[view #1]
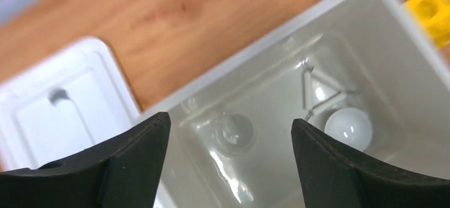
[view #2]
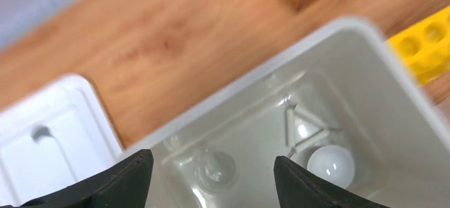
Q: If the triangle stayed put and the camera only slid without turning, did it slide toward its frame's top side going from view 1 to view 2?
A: Yes.
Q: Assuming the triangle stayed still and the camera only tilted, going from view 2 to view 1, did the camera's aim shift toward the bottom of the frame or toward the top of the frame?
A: Toward the bottom of the frame.
